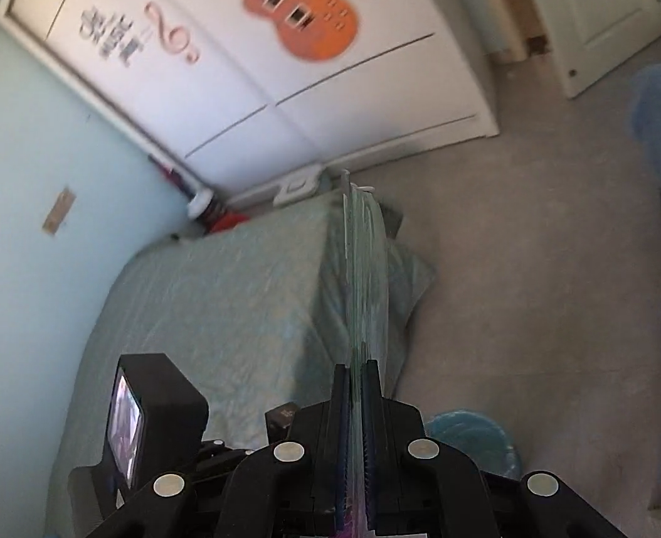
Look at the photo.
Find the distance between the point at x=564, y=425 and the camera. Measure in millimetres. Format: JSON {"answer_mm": 749}
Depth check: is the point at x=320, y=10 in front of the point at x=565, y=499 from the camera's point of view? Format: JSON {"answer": false}
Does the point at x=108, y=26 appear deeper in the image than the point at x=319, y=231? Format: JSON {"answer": true}
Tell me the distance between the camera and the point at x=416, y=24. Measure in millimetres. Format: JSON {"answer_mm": 1098}
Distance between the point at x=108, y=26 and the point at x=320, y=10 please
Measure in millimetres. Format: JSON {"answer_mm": 1069}
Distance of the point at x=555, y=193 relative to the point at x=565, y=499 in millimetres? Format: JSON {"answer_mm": 1272}
